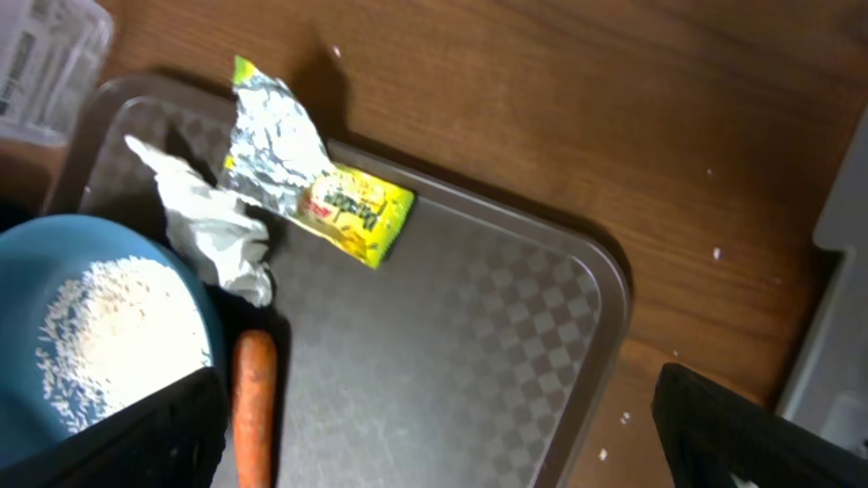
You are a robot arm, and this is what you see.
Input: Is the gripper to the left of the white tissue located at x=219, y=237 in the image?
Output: No.
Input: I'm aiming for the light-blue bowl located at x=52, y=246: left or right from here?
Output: Left.
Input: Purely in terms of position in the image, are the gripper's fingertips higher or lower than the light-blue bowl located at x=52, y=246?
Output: Lower.
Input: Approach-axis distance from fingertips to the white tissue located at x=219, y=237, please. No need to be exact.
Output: Roughly 19 cm.
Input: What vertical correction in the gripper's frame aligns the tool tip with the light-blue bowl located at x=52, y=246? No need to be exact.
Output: 6 cm down.
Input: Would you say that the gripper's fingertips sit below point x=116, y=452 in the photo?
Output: No.
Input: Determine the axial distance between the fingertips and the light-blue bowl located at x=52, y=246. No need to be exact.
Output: Roughly 20 cm.
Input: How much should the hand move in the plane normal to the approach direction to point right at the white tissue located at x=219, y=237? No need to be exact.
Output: 14 cm left / 5 cm down.
